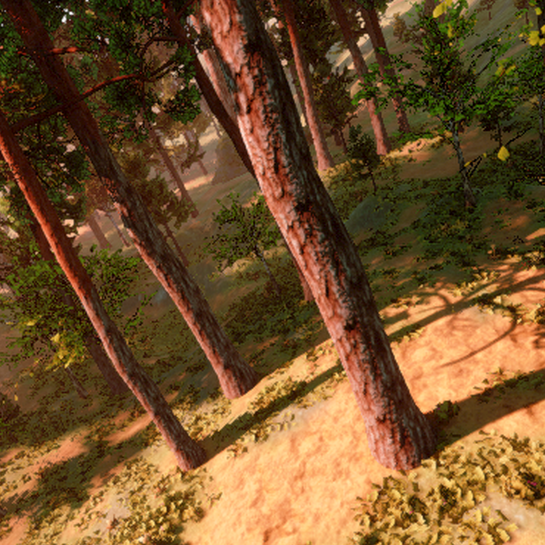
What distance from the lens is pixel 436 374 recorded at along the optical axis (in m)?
12.5

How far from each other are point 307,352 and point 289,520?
6.49m

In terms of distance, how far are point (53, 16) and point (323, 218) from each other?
1484cm

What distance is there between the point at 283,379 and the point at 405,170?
62.5 feet

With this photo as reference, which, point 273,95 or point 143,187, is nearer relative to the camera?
point 273,95

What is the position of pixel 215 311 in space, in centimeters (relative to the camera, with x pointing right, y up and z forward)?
(-375, -280, 3117)

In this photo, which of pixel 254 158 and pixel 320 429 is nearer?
pixel 254 158

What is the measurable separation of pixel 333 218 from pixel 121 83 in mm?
9271

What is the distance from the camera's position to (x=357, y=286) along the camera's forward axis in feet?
29.2

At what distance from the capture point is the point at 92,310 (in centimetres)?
1249

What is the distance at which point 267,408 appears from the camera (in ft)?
47.3

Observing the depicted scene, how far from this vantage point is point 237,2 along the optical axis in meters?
7.63

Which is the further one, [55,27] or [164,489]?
[55,27]

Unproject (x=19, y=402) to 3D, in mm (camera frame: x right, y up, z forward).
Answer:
(-14719, -7725, 26685)

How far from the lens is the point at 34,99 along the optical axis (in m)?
12.6

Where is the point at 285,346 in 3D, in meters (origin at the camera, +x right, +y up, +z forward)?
(0.47, -2.86, 17.25)

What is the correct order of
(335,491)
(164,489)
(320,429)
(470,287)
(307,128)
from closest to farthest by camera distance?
(335,491) → (320,429) → (164,489) → (470,287) → (307,128)

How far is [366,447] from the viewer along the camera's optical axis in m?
11.4

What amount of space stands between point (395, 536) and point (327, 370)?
6.11 metres

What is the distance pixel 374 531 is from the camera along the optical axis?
924 cm

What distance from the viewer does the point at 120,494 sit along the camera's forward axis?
14532mm

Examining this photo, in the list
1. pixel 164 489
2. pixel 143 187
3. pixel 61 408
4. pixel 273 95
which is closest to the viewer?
pixel 273 95

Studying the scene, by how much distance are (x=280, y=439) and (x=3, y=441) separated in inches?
668
